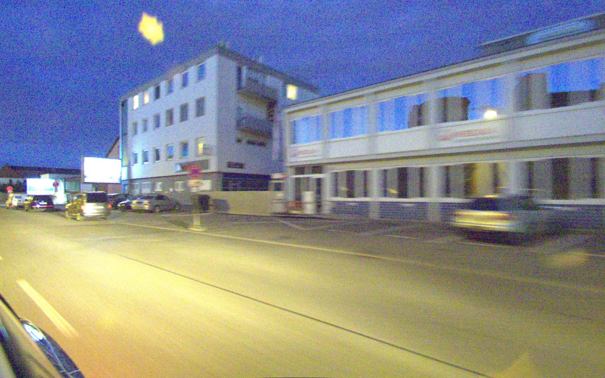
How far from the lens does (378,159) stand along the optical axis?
53.3 ft

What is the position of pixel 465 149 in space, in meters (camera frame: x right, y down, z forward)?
(7.07, -1.58, 13.22)

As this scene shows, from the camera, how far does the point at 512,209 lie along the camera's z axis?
8.95 meters

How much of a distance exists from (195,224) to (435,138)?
1232cm

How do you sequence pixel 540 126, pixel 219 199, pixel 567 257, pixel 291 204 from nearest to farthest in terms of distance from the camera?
pixel 567 257 → pixel 540 126 → pixel 291 204 → pixel 219 199

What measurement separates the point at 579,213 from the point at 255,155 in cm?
2231

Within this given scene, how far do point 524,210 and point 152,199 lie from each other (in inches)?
942

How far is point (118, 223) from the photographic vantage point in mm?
18153

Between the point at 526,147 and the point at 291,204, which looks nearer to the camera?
the point at 526,147

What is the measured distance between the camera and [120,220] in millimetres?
19754

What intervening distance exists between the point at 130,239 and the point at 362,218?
34.8ft

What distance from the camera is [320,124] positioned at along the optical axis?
68.8ft

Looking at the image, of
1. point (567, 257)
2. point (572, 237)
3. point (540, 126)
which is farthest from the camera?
point (540, 126)

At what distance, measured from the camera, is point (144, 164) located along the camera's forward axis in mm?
33771

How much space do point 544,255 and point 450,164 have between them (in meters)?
7.03

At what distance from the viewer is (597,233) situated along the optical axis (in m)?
10.1

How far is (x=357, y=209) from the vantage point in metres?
17.0

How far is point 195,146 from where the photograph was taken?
2726 cm

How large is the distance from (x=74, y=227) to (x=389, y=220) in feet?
49.7

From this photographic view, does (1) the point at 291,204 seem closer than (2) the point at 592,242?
No

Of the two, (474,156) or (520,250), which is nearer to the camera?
(520,250)

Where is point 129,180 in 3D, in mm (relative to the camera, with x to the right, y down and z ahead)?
(-19652, -810, 36836)

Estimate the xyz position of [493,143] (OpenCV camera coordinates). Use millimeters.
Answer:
(7823, -1711, 12569)
